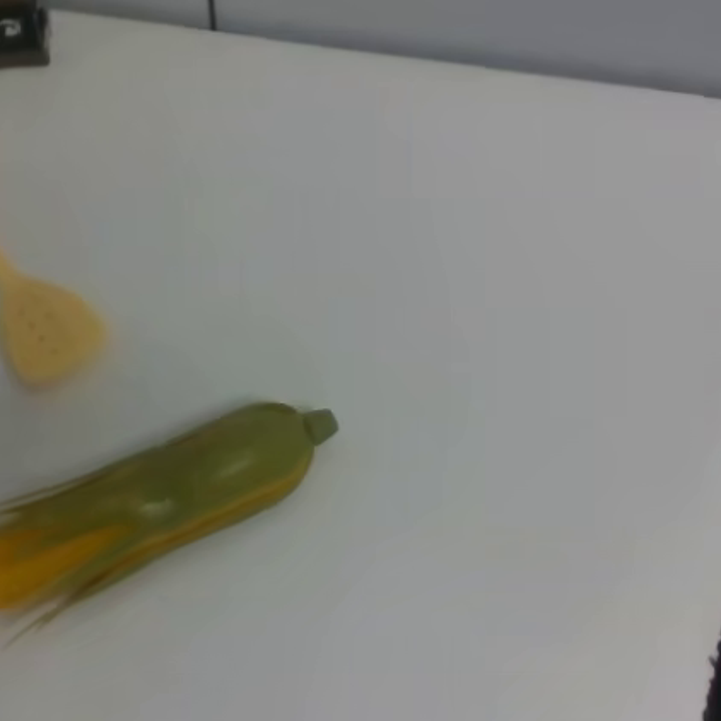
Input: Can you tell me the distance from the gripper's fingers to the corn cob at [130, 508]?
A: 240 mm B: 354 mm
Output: B: 354 mm
